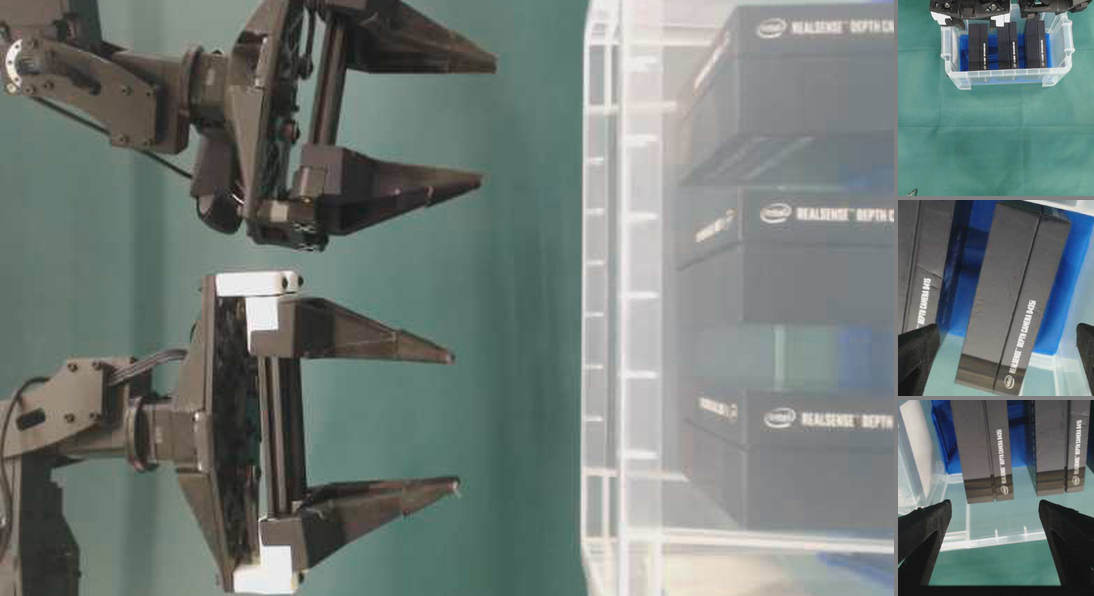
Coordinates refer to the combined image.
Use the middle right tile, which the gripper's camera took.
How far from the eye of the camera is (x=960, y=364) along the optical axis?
0.299m

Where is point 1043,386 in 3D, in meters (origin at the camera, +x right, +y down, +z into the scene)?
(0.043, 0.081, 0.348)

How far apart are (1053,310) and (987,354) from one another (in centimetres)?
10.5

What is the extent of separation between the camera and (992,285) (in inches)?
10.88

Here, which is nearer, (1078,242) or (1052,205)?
(1052,205)

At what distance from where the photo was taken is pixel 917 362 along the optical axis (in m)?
0.137

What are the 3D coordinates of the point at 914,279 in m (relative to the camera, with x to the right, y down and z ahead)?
(-0.059, -0.013, 0.280)

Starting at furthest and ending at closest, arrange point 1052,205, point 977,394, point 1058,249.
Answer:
point 977,394
point 1058,249
point 1052,205

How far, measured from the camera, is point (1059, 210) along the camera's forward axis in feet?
1.035

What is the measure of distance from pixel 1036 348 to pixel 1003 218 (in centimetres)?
17.0

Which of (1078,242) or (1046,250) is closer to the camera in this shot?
(1046,250)

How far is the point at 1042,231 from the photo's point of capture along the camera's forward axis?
0.856 ft

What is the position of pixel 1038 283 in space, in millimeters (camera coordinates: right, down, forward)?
(30, -10, 273)

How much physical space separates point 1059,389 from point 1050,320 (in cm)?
7.1

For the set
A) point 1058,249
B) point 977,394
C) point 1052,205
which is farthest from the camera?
point 977,394

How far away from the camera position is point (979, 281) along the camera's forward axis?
277 mm

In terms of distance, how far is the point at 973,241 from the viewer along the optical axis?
362 mm

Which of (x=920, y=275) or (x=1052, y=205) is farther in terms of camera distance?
(x=920, y=275)

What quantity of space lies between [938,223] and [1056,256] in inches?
3.29

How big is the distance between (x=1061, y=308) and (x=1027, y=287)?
10.6 centimetres

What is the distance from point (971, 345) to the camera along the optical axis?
29.2cm

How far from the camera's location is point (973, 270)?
371 millimetres

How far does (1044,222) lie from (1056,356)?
0.171 meters
